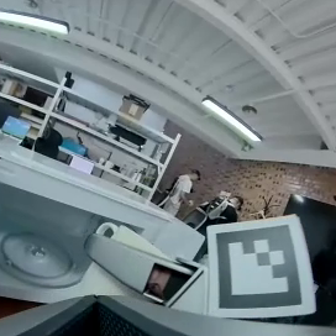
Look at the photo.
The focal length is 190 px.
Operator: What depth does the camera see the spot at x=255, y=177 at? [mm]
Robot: about 3815 mm
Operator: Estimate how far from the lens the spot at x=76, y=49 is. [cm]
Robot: about 287.2 cm
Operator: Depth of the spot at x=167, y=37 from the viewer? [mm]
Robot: about 2399 mm
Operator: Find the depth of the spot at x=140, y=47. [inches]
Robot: about 107.8 in
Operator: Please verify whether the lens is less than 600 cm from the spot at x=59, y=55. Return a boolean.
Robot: true
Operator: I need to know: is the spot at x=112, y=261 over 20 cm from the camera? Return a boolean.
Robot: false
